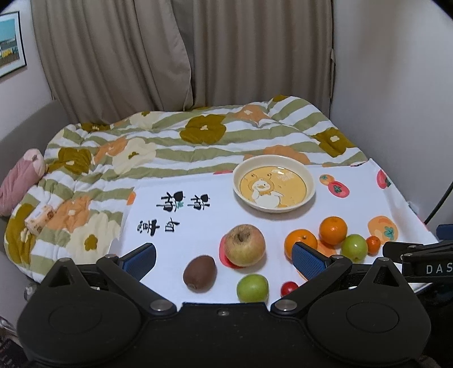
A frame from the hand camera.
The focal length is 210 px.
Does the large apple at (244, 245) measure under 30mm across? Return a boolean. false
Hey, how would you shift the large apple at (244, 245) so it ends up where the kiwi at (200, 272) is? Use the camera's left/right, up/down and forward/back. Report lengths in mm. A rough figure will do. 71mm left, 45mm down, 4mm back
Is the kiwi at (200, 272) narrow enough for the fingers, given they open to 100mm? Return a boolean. true
